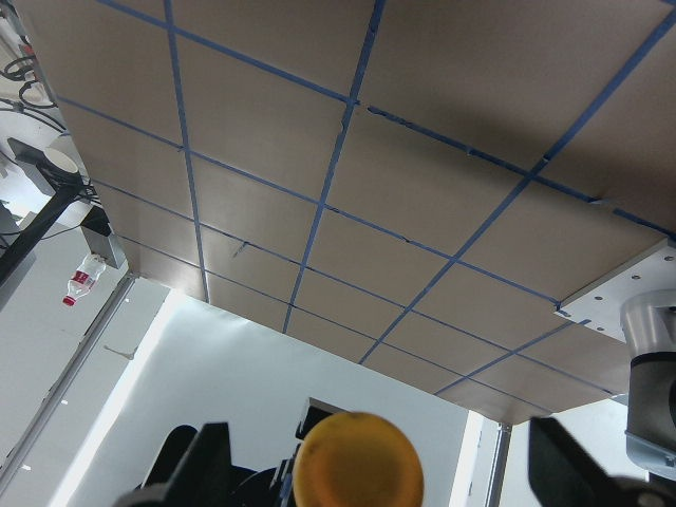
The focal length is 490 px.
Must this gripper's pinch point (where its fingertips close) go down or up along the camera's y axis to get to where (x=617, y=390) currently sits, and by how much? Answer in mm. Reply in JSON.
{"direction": "down", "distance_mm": 230}

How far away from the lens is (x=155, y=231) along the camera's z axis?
3.711 feet

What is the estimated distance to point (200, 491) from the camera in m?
0.114

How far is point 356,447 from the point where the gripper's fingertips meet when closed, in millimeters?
9

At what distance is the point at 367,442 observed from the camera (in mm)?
156

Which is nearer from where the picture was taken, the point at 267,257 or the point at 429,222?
the point at 429,222

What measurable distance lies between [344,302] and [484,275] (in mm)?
376

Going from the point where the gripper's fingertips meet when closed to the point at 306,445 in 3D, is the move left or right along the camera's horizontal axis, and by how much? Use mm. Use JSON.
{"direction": "left", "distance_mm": 23}

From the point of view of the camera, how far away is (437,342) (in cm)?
113.2

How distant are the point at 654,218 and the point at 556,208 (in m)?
0.112

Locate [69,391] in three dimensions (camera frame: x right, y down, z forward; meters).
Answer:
(-0.718, 0.365, 1.298)

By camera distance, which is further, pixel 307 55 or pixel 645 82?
pixel 307 55

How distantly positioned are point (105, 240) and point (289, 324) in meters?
0.543

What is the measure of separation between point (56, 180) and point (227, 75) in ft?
2.578

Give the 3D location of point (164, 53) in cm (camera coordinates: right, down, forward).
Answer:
(-22.9, -26.1, 63.9)

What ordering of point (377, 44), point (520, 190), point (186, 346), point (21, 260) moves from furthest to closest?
1. point (186, 346)
2. point (21, 260)
3. point (520, 190)
4. point (377, 44)

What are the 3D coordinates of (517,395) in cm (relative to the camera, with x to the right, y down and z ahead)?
(44.7, 36.0, 124.3)

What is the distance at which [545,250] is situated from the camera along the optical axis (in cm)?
72.1

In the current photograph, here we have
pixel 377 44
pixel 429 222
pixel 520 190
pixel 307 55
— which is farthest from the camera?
pixel 429 222

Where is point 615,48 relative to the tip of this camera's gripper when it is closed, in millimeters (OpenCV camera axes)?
(239, -245, 285)

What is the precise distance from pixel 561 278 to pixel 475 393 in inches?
25.97

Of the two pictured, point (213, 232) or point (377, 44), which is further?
point (213, 232)

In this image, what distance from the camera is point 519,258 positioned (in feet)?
2.485

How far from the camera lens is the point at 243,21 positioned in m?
0.556

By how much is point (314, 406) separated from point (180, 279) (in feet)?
3.781

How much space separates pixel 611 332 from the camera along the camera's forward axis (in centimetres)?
82.9

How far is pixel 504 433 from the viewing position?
62.58 inches
